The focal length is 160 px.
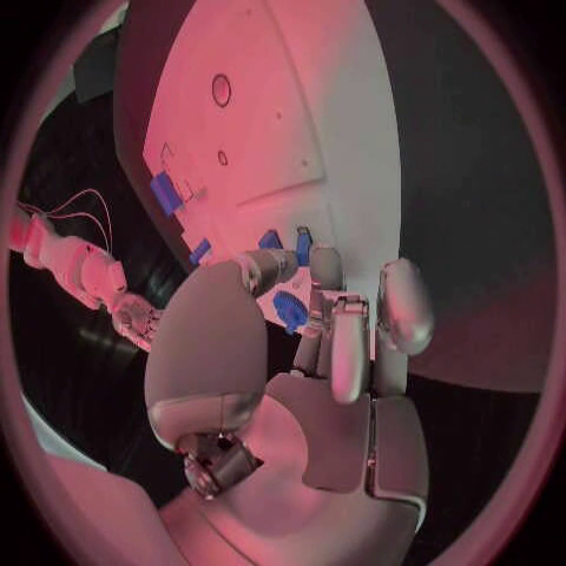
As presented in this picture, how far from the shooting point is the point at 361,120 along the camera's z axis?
6.6cm

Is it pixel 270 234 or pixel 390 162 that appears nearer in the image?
pixel 390 162

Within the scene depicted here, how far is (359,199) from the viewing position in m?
0.10

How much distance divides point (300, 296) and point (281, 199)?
11.8 centimetres

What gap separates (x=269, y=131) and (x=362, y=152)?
0.207 ft

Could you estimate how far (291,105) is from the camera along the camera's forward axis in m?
0.07

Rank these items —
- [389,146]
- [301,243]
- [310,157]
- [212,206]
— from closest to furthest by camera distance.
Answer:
1. [389,146]
2. [310,157]
3. [301,243]
4. [212,206]

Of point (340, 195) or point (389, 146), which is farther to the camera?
point (340, 195)

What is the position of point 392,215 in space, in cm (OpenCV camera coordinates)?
(7.2, -3.6, 8.9)

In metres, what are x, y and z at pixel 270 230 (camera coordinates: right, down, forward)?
(-0.014, -0.040, 0.152)

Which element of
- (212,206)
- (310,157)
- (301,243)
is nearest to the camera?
(310,157)

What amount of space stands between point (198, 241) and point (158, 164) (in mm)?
138

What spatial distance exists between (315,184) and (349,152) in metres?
0.03

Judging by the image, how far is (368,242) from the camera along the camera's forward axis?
11.1 cm

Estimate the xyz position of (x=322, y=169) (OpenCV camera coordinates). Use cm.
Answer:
(2.5, -6.0, 9.4)

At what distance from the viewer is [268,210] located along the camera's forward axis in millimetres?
143

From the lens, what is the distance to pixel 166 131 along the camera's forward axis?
0.447 ft

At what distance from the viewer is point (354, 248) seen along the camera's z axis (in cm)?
12.2

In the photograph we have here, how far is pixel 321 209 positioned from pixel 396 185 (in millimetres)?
55

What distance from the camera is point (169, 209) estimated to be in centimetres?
21.2

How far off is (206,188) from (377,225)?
0.19m

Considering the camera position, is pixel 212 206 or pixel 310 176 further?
pixel 212 206

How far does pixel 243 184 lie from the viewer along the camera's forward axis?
13.3 centimetres
